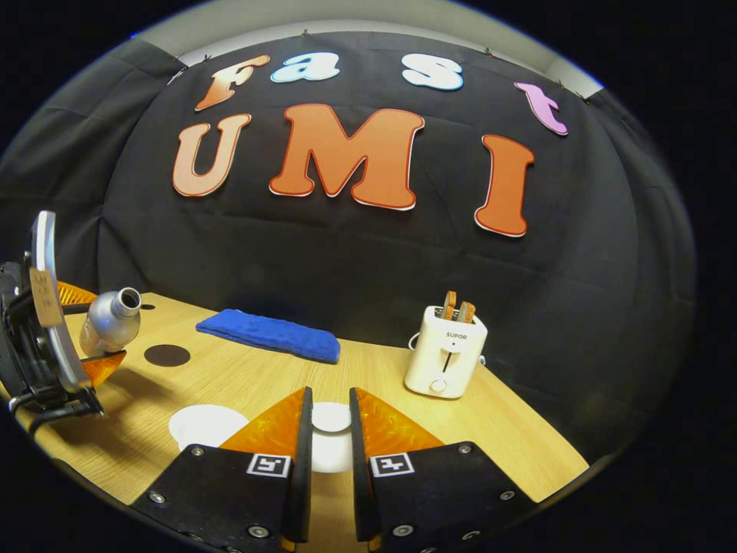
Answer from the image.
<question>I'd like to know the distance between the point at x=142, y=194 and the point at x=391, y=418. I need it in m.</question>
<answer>1.028 metres</answer>
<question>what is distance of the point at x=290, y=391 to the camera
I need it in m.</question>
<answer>0.367 metres</answer>
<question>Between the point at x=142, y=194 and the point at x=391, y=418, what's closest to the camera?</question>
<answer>the point at x=391, y=418</answer>
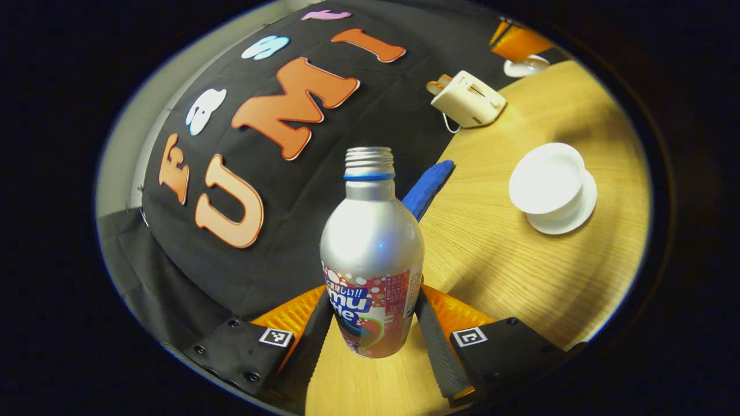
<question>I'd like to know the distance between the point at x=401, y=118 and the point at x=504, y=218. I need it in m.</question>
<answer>0.478 metres</answer>
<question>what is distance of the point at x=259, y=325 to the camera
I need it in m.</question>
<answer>0.072 metres</answer>
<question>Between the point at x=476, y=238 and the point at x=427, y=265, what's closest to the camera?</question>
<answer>the point at x=476, y=238</answer>
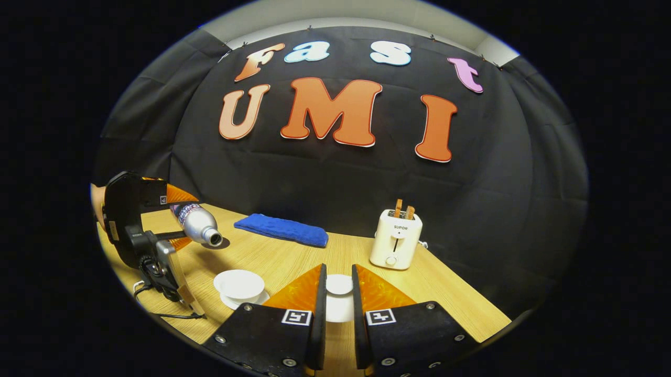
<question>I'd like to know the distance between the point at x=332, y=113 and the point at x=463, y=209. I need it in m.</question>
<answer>0.669 metres</answer>
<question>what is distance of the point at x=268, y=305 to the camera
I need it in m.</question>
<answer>0.074 metres</answer>
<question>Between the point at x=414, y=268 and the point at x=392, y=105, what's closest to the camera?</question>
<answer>the point at x=414, y=268</answer>
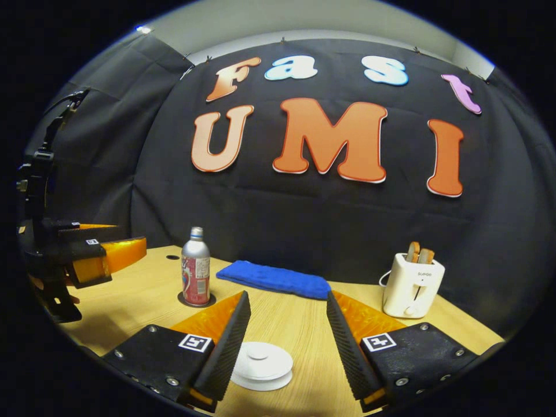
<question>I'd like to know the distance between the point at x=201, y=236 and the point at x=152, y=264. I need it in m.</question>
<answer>0.338 metres</answer>
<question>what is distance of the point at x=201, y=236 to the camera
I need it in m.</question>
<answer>0.369 metres</answer>
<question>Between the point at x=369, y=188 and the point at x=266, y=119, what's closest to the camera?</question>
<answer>the point at x=369, y=188</answer>
